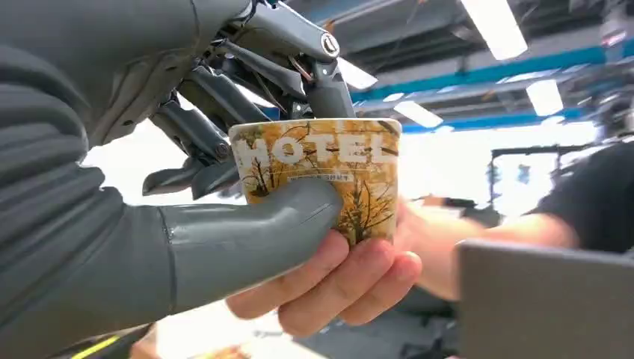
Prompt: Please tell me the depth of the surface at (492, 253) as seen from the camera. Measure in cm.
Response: Estimated at 12.9 centimetres.

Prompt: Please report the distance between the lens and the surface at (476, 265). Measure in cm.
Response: Around 13.3 centimetres.

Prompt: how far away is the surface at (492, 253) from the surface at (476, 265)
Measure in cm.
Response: 0.8 centimetres

